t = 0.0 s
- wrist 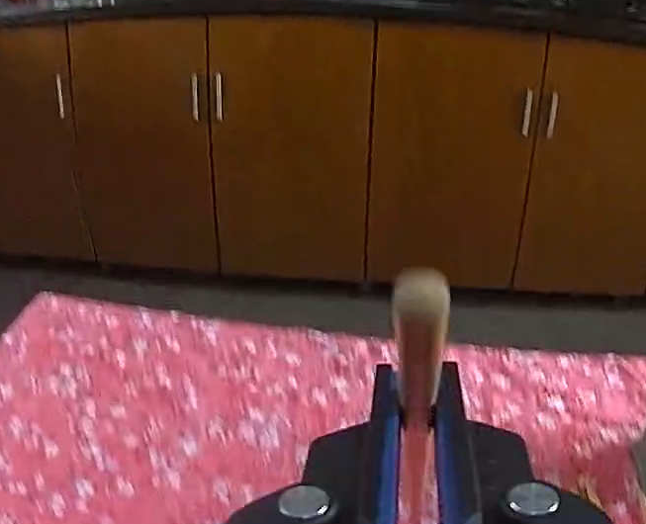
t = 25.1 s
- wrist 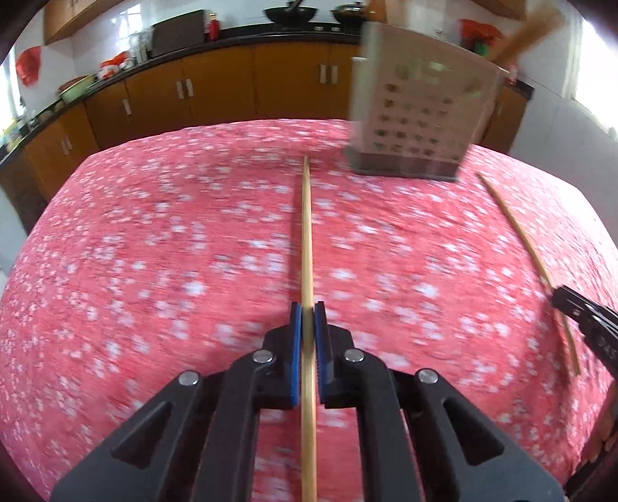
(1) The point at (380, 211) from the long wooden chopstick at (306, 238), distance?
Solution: Roughly 0.07 metres.
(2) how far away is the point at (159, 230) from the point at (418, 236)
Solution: Roughly 0.21 metres.
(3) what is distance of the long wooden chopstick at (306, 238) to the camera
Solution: Roughly 0.16 metres.
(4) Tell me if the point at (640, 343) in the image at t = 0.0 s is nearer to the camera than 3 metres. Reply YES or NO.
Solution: YES.
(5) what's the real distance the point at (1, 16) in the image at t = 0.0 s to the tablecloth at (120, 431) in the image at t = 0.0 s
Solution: Roughly 1.44 metres.
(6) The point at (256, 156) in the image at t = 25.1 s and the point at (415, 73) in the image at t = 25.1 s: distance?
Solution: Roughly 0.18 metres.
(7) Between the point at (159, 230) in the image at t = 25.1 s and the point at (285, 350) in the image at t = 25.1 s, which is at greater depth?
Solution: The point at (159, 230) in the image at t = 25.1 s.
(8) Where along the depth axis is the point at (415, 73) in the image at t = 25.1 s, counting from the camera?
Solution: Roughly 0.14 metres.
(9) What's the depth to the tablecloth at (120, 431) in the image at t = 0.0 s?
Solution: Roughly 0.36 metres.
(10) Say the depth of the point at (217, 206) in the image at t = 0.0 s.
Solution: Roughly 1.53 metres.
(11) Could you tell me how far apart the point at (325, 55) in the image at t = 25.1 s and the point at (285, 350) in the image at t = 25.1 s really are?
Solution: Roughly 1.33 metres.
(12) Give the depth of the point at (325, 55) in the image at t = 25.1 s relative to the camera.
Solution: Roughly 0.92 metres.
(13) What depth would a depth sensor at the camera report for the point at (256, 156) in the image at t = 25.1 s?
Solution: Roughly 0.24 metres.
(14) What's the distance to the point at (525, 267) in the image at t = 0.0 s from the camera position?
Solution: Roughly 1.52 metres.
